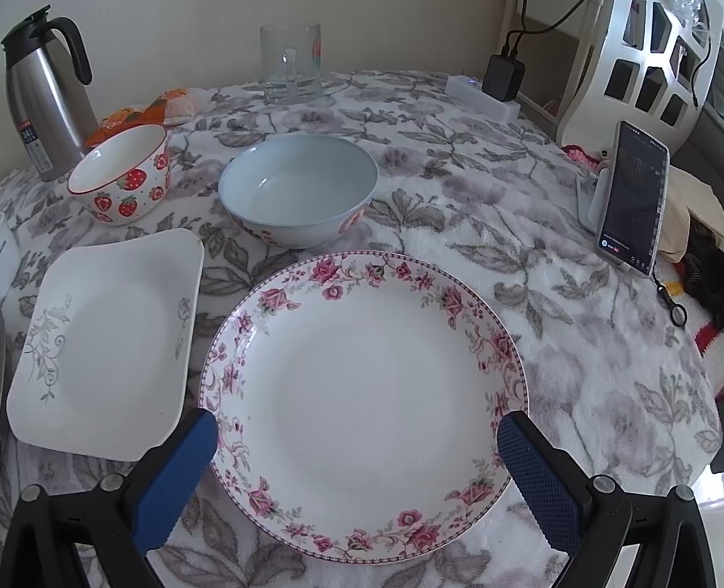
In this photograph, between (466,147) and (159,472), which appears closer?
(159,472)

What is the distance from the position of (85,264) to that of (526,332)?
0.354 metres

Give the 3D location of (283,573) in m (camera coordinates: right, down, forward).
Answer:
(-0.041, 0.147, 0.129)

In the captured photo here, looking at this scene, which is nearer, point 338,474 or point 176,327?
point 338,474

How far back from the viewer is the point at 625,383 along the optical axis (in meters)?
0.200

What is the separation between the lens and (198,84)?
466 millimetres

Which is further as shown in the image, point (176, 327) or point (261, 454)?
point (176, 327)

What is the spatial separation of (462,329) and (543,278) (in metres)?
0.103

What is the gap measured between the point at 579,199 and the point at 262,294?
35.3 cm

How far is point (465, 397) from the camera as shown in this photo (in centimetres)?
18.8

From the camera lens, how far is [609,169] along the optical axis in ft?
0.857

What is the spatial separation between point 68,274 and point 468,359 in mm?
320

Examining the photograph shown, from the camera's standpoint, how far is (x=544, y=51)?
0.495 metres

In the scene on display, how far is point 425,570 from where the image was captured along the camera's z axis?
133 millimetres

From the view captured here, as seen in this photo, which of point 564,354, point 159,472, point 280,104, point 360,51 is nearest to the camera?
point 159,472

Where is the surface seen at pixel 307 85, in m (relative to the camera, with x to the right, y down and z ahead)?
(-0.071, -0.281, 0.386)

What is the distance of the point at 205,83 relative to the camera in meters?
0.468

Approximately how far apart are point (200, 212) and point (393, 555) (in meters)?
0.297

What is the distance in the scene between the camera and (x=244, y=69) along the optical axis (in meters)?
0.474

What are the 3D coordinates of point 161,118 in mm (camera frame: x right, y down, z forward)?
(-266, -241, 350)

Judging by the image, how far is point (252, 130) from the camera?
0.347m

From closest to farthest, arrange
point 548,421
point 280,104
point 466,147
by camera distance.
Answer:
point 548,421
point 466,147
point 280,104

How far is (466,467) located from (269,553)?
11.8 centimetres
